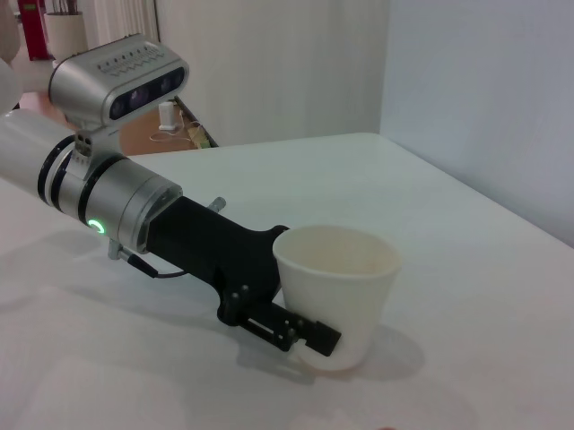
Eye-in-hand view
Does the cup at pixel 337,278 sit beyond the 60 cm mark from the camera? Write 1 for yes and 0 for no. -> 0
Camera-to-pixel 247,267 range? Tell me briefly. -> Pixel 247,267 lies at roughly 33.3 cm from the camera.
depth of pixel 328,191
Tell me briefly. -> From the lens, pixel 328,191 is about 60.9 cm away.
